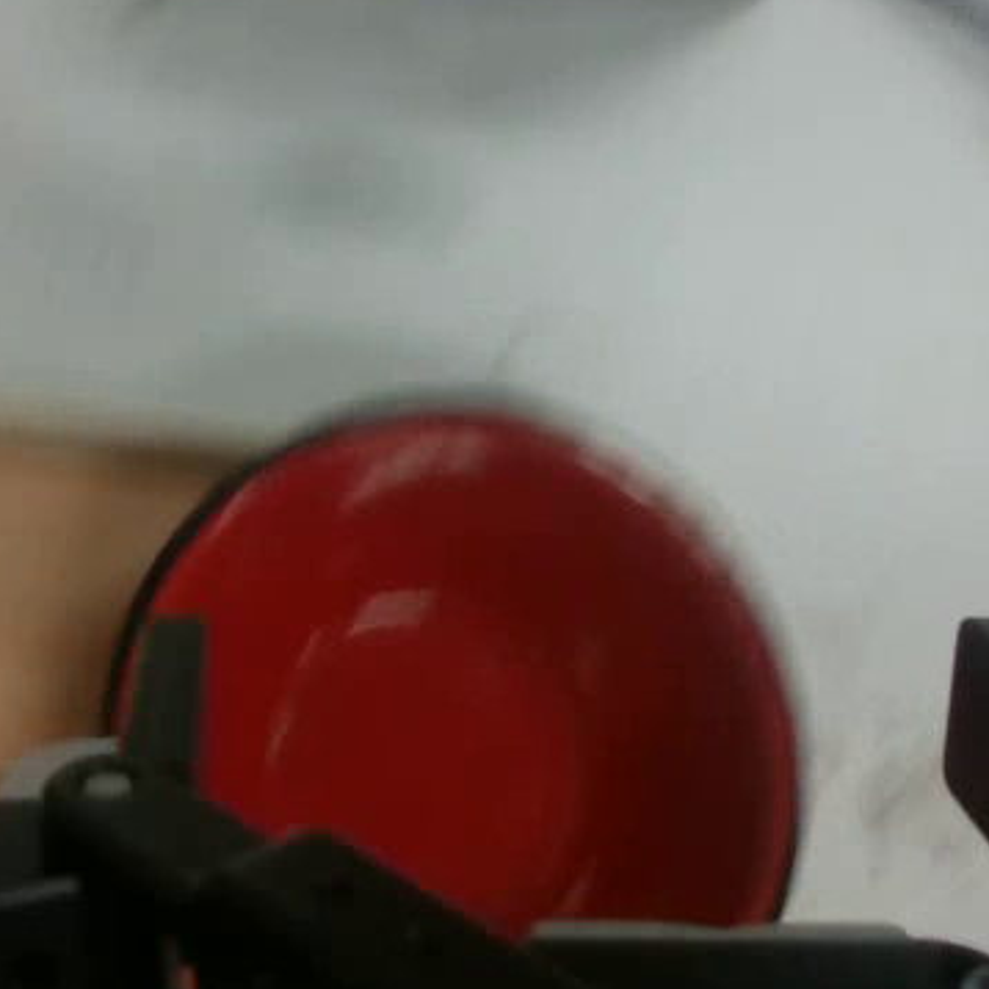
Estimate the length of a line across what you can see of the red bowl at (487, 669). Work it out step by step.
Actual span ≈ 14.8 cm
Edges: (180, 532), (796, 797)
Span in pixels = √((796 - 180)² + (797 - 532)²) = 671 px
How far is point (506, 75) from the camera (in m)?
0.494
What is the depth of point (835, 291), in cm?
48.1
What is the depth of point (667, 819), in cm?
39.7
